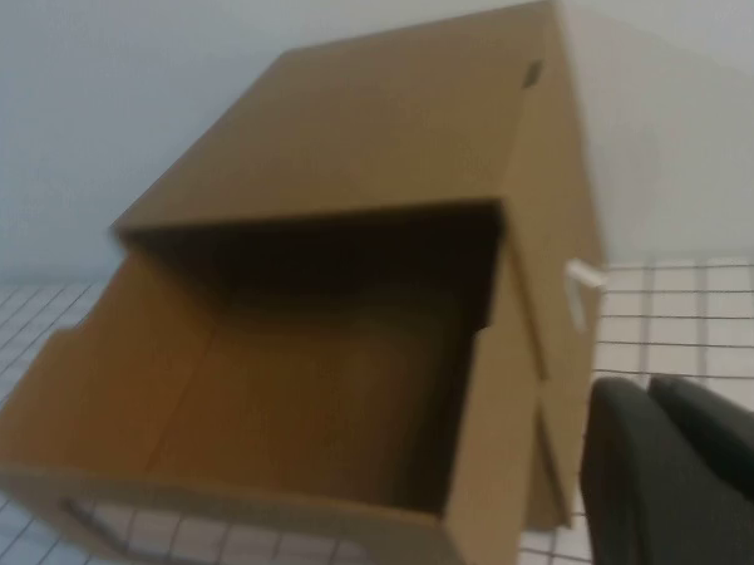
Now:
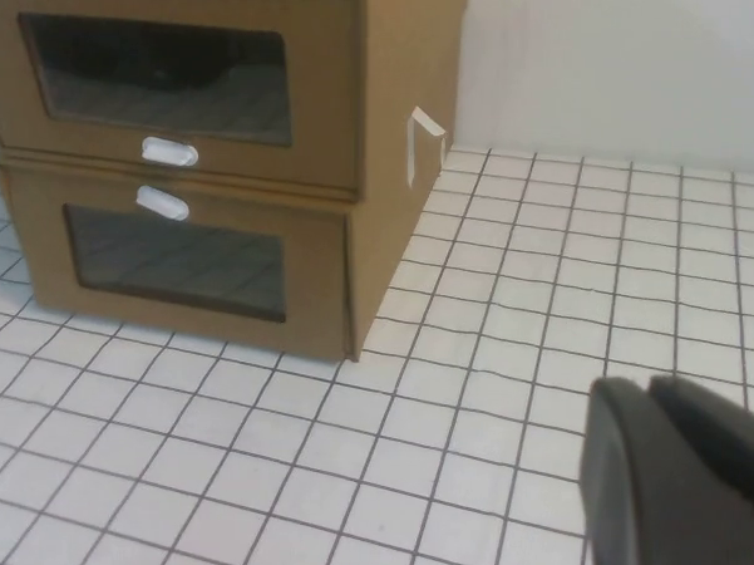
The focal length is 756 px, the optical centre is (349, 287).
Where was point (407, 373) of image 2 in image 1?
hidden
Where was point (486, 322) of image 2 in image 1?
hidden
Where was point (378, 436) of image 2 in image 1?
out of view
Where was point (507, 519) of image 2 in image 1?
out of view
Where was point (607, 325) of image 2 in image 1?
out of view
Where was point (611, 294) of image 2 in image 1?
out of view
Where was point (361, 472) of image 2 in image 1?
out of view
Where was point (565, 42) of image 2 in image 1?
[715, 147]
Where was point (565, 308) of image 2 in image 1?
out of view
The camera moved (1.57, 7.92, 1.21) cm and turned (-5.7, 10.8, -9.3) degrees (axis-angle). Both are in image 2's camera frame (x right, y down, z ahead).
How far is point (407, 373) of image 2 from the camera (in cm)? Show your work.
Same point in image 1: hidden, so can't triangulate
Depth by eye: about 56.4 cm
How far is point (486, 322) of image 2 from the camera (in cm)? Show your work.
Same point in image 1: hidden, so can't triangulate
Depth by eye: about 60.2 cm
